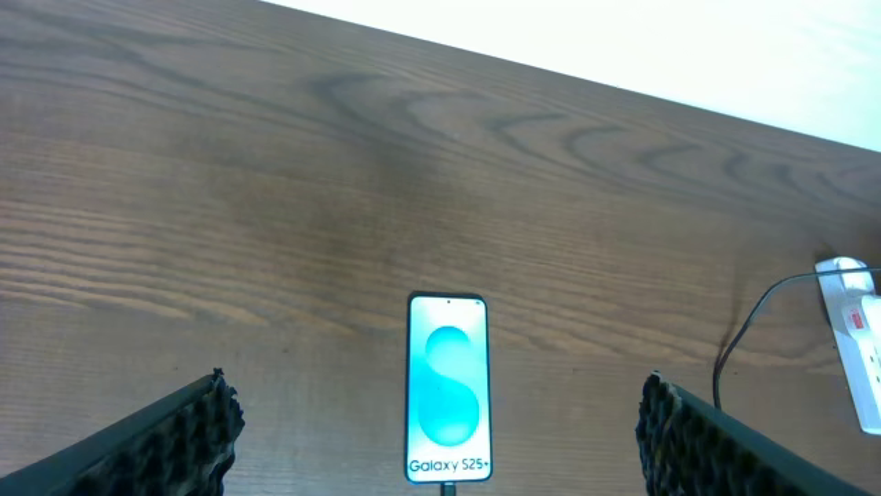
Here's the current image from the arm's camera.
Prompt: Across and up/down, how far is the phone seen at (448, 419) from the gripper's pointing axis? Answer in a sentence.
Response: The in-plane displacement from the gripper axis to the phone seen at (448, 419) amounts to 4 millimeters right and 232 millimeters down.

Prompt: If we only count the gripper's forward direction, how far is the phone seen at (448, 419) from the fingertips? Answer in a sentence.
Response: To be level with the phone seen at (448, 419), the gripper must still advance 212 millimeters.

